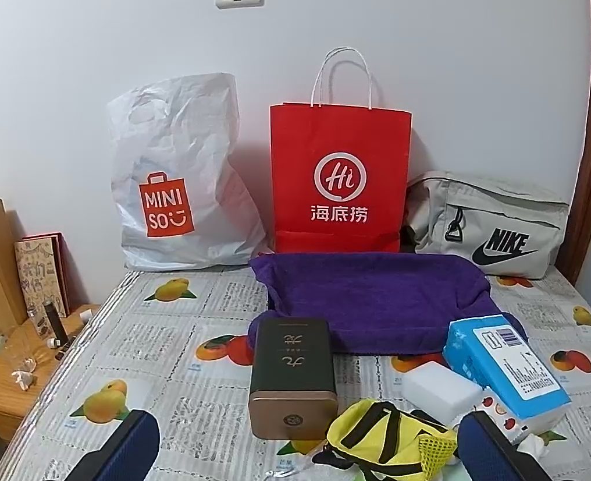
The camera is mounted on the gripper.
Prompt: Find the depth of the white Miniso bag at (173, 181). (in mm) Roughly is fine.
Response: approximately 512 millimeters

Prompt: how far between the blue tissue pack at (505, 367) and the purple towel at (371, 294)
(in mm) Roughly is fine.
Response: approximately 252 millimeters

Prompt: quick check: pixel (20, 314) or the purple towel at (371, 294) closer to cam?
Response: the purple towel at (371, 294)

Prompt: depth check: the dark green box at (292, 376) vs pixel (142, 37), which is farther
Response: pixel (142, 37)

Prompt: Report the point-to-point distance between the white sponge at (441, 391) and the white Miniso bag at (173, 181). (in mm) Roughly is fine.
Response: approximately 452 millimeters

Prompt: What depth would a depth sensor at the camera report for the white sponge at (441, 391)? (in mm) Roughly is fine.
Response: approximately 310 millimeters

